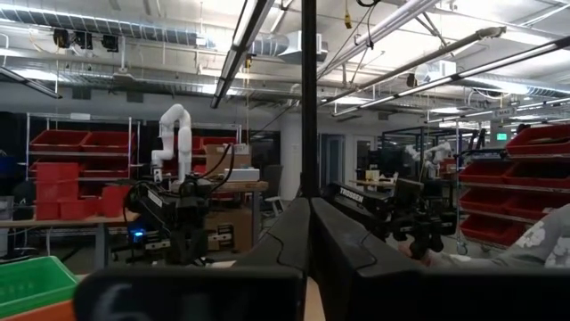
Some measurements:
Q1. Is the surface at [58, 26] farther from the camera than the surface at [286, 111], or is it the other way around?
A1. the surface at [286, 111]

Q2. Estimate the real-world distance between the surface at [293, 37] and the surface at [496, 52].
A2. approximately 9.0 ft

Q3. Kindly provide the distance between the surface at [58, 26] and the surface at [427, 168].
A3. approximately 17.9 ft

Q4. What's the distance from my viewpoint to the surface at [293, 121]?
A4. approximately 17.6 ft

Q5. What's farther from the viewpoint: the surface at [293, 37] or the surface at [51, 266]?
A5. the surface at [293, 37]

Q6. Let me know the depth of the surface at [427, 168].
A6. approximately 16.2 ft

